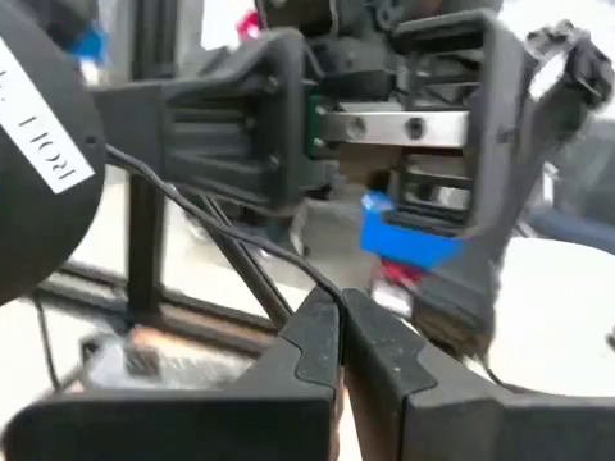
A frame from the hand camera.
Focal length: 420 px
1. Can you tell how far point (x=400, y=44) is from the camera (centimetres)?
It's roughly 11.7 centimetres from the lens.
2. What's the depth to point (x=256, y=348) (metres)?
Approximately 0.489 metres.
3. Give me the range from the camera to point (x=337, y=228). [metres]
Point (x=337, y=228) sits about 2.980 metres away.
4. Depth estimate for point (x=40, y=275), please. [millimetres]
Depth: 93 millimetres.
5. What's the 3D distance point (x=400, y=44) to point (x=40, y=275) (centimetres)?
It's about 11.0 centimetres.
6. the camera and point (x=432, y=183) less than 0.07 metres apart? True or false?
false
